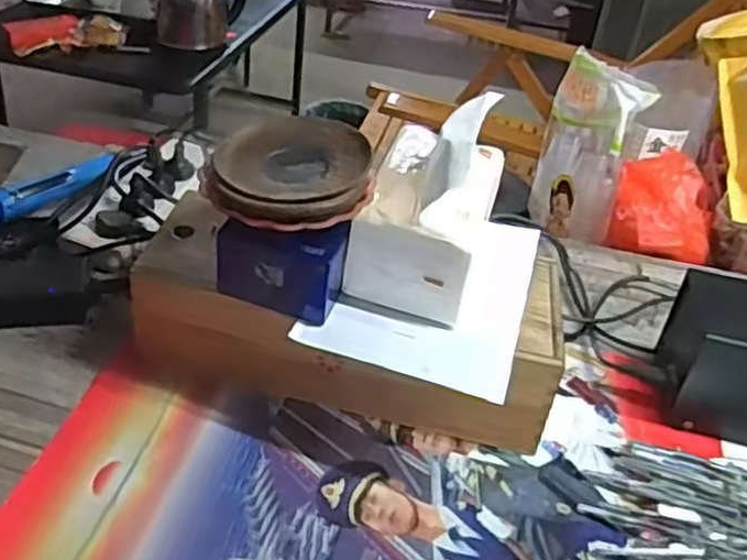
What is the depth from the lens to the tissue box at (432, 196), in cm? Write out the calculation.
Opposite edges: (489, 92), (419, 319)
Real size across the view ~ 18.7 cm
Apparent size = sqrt((489 - 419)**2 + (319 - 92)**2) = 238 px
Focal length ~ 740 px
Distance = focal length * real size / apparent size = 740 * 18.7 / 238 = 58.1 cm
